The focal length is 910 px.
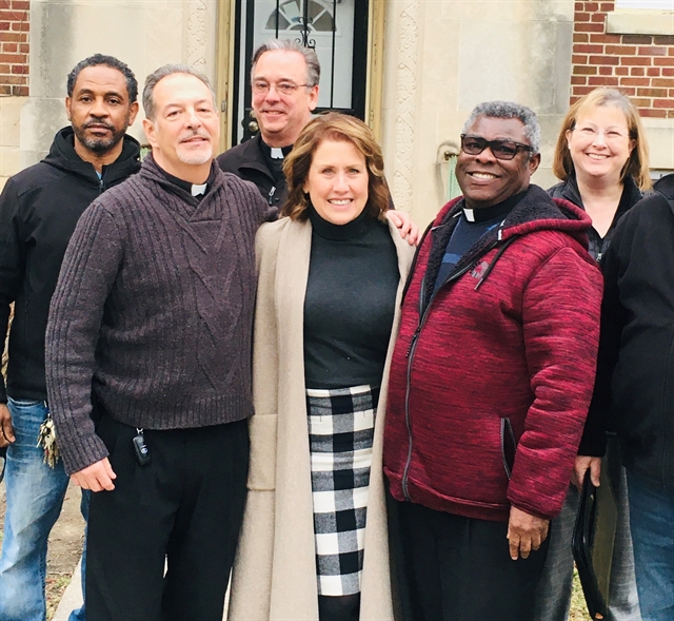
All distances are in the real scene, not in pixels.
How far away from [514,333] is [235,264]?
3.01 ft

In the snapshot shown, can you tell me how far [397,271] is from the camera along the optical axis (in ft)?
10.00

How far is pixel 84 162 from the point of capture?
3309mm

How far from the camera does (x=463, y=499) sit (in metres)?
2.67

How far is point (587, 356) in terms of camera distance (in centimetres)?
254

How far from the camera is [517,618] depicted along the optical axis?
2.72 meters

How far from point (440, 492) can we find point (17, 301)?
170cm

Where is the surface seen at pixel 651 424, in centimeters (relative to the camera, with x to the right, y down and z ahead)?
(89, 32, 258)

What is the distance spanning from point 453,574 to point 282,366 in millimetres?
838

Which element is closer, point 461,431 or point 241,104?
point 461,431

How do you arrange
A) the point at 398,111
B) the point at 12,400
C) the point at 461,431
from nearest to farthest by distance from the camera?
the point at 461,431, the point at 12,400, the point at 398,111

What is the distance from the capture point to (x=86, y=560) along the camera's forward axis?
114 inches

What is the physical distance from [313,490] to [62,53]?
4868 millimetres

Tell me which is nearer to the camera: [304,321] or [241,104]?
[304,321]

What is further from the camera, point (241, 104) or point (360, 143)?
point (241, 104)

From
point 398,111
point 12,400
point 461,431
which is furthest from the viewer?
point 398,111

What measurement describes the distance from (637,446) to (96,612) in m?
1.75

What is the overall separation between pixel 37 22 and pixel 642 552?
5.77m

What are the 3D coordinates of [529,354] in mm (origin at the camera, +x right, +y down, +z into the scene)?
(546, 126, 2586)

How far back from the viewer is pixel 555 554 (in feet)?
10.2

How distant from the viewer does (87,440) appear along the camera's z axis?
2.76m

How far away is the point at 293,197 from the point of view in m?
3.13

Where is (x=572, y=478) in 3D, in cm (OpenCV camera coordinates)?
(76, 54, 293)
